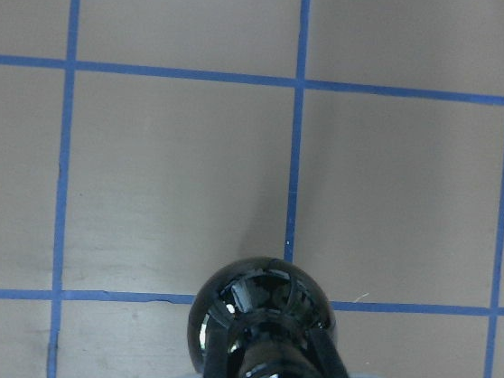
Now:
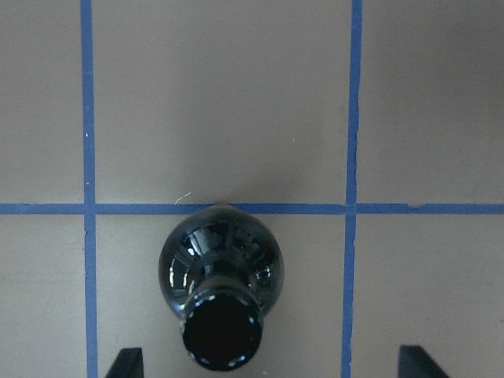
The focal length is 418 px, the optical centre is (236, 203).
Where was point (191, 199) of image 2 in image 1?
[368, 299]
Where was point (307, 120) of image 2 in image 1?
[464, 238]
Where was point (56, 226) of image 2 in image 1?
hidden
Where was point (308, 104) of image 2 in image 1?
[465, 224]
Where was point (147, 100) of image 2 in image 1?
[337, 215]
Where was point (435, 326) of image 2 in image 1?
out of view
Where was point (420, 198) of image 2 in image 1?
out of view
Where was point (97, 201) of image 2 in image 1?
hidden
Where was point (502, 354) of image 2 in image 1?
out of view
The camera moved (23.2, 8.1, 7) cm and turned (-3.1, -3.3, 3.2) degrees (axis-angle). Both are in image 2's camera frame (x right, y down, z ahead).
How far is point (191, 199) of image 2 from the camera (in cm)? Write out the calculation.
Match in image 1: (368, 299)
Lens distortion: small
With the camera's turn undone = (368, 299) rotated by (3.1, 3.3, -3.2) degrees = (398, 269)
Parallax in x = 398 - 191 = 207 px
Pixels from centre = 398 - 236 = 162 px
Depth = (focal length * move right - pixels from centre * move ahead) / parallax = (418 * 23.2 - 162 * 7) / 207 = (9697.6 - 1134) / 207 = 8563.6 / 207 = 41.4 cm
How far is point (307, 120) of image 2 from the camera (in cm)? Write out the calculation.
Match in image 1: (464, 238)
Lens distortion: small
With the camera's turn undone = (464, 238) rotated by (3.1, 3.3, -3.2) degrees = (497, 202)
Parallax in x = 497 - 307 = 190 px
Pixels from centre = 497 - 236 = 261 px
Depth = (focal length * move right - pixels from centre * move ahead) / parallax = (418 * 23.2 - 261 * 7) / 190 = (9697.6 - 1827) / 190 = 7870.6 / 190 = 41.4 cm
